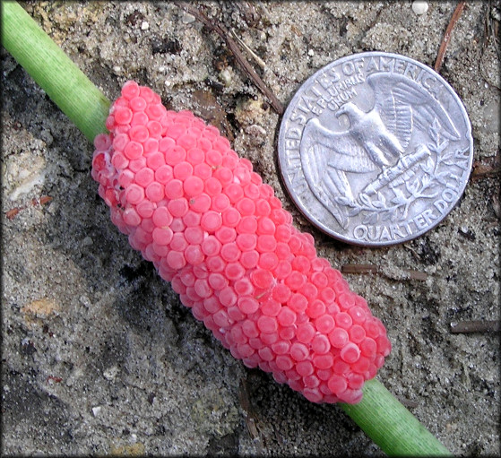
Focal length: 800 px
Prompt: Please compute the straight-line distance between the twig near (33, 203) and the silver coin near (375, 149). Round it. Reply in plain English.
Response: Roughly 5 centimeters in a straight line.

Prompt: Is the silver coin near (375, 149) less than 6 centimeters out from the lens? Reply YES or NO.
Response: NO

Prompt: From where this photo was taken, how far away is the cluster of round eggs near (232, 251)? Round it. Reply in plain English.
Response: Looks like 9 centimeters.

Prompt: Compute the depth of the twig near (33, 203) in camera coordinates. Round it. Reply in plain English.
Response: Estimated at 10 centimeters.

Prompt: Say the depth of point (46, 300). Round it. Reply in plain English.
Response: Depth: 10 centimeters.

